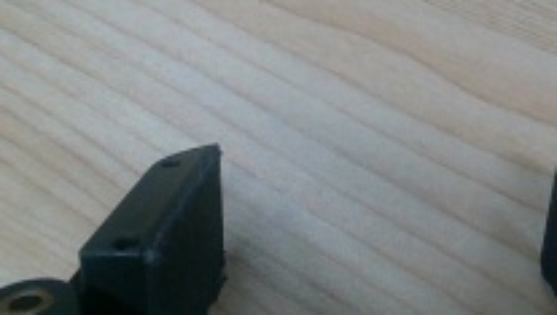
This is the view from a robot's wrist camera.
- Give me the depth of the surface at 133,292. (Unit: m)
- 0.066 m
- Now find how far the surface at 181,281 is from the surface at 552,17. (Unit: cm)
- 11.1 cm
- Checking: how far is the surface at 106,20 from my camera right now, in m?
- 0.142 m
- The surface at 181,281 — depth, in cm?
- 7.3 cm
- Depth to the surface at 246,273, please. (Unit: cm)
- 10.8 cm
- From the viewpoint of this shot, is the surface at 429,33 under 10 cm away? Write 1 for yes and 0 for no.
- 0
